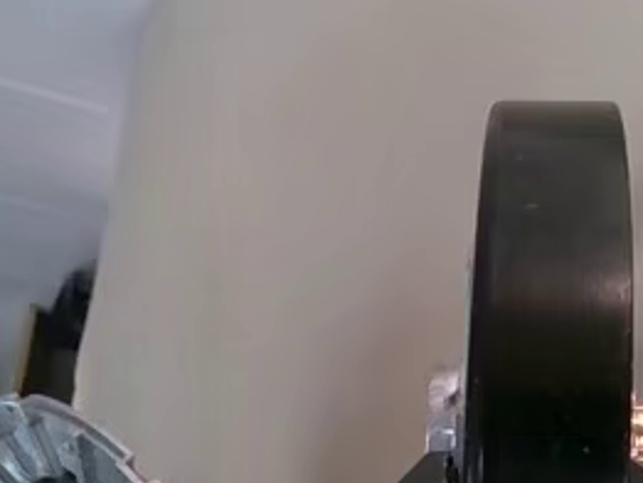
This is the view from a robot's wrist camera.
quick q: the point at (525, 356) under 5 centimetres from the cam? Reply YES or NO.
NO.
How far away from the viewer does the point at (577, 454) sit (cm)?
7.4 centimetres.
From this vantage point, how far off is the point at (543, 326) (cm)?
7.6 centimetres.
